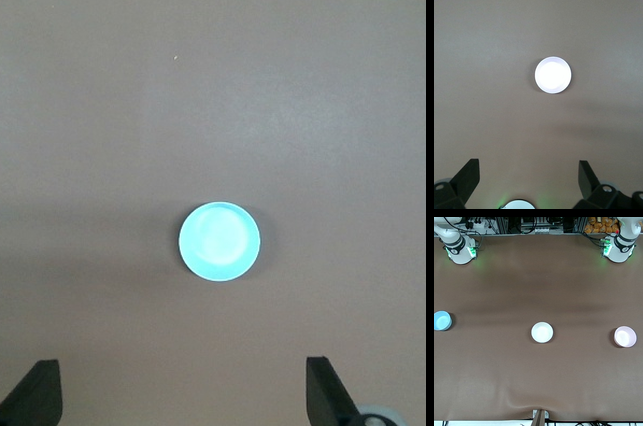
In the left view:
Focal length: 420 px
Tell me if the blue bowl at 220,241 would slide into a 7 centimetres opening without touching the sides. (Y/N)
N
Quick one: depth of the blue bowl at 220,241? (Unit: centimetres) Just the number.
65.1
